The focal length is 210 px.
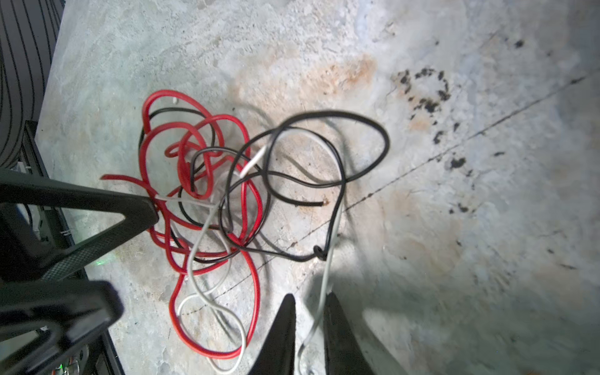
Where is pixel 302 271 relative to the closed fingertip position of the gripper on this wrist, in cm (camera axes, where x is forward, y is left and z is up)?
(1.0, 0.2, 1.0)

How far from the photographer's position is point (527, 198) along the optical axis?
0.07m

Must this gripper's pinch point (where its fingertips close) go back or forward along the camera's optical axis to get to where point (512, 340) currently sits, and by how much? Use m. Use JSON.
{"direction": "back", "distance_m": 0.026}

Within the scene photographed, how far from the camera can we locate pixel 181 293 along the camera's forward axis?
149 millimetres

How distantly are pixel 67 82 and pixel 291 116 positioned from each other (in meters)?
0.35

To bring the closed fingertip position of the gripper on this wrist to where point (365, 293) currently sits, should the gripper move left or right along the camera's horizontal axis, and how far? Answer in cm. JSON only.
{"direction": "right", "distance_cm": 2.5}

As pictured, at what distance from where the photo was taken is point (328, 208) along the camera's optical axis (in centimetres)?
9.9

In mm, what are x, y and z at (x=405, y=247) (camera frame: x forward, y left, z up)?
(84, -38, -23)

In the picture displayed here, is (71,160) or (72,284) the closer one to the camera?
(72,284)

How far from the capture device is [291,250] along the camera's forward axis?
0.11 meters

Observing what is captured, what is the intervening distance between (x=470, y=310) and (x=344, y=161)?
69mm

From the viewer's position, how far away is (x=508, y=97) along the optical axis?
0.07m

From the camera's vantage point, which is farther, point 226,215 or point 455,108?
point 226,215

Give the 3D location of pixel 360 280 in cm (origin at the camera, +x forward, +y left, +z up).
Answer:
(9.1, -2.2, -3.9)

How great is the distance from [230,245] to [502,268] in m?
0.12

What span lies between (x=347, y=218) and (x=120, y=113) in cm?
23.8

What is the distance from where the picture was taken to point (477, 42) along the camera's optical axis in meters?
0.07

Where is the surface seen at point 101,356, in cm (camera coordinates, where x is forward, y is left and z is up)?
(19.9, 19.6, -15.2)

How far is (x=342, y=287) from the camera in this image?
95 mm

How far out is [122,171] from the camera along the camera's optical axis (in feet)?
0.64

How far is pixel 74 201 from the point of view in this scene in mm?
104

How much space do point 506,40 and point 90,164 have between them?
0.35 metres

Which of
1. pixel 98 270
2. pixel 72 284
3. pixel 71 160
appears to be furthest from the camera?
pixel 71 160

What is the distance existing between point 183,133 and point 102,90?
15.6 centimetres

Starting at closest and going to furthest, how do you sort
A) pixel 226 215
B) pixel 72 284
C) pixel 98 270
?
pixel 72 284 → pixel 226 215 → pixel 98 270

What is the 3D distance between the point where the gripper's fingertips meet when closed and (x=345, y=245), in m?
0.03
